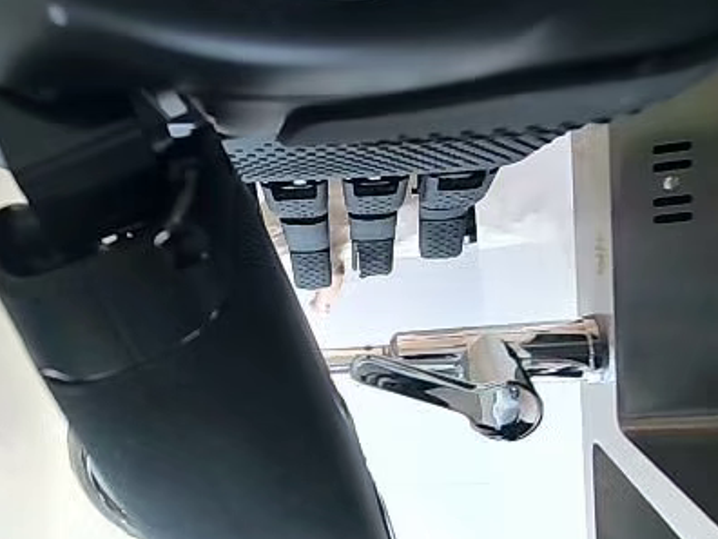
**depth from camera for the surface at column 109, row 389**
About 57 millimeters.

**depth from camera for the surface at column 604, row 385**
About 323 millimeters.

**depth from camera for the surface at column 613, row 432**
About 317 millimeters.

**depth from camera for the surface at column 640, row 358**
About 303 millimeters.

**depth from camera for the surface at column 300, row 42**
About 48 millimeters.

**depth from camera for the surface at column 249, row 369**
About 60 millimeters.

